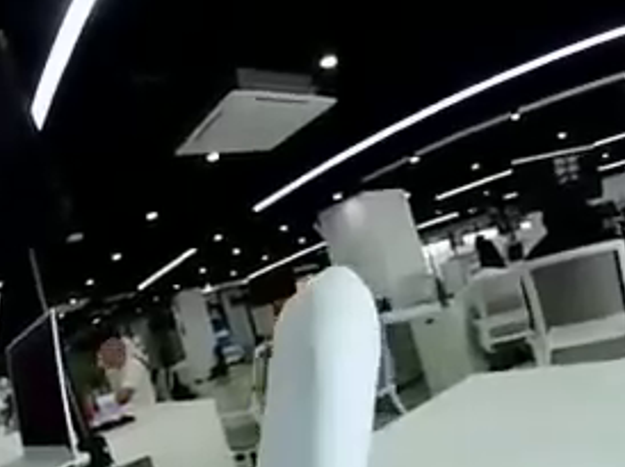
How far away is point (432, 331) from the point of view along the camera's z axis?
3.520 metres

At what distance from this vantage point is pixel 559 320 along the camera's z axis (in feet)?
5.599

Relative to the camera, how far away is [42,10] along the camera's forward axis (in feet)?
6.760

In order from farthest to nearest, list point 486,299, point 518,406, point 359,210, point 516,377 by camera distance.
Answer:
point 359,210
point 486,299
point 516,377
point 518,406

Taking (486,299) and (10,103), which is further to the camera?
(486,299)

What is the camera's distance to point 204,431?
6.653 ft

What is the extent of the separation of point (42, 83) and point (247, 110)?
1.488 meters

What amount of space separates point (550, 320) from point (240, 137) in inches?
106.82

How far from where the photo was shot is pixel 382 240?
7.127 m

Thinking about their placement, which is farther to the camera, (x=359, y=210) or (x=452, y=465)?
(x=359, y=210)

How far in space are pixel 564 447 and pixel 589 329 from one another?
4.392 feet

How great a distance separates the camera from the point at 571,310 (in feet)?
5.496

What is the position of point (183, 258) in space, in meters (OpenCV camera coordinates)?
(-1.561, 0.262, 5.728)

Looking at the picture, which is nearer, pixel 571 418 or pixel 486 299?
pixel 571 418

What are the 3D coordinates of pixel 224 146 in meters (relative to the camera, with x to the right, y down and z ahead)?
(-0.692, -0.715, 3.789)

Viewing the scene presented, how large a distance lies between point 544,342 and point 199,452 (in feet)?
5.201

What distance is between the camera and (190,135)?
11.403 feet

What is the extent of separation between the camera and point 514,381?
0.934m

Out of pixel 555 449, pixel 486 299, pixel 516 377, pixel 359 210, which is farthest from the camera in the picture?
pixel 359 210

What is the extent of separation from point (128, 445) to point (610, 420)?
1805mm

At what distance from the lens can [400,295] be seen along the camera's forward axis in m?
6.906

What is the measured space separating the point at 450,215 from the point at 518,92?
8.142 feet

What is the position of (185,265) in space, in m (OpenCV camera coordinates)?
(-1.535, 0.347, 5.728)
